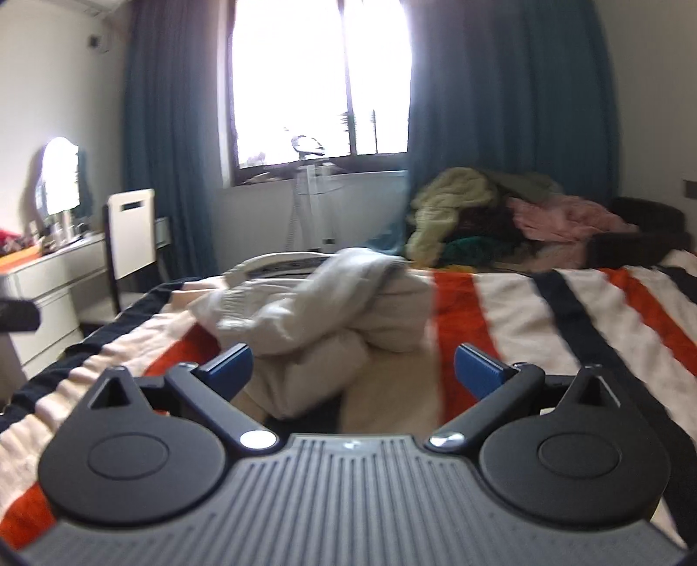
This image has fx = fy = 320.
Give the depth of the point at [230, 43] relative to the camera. 165.2 cm
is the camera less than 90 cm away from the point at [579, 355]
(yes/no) yes
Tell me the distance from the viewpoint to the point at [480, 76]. 141.5 cm
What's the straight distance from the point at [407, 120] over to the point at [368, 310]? 141.1 cm
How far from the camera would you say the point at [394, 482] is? 4.6 cm
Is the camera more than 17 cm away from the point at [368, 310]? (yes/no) yes
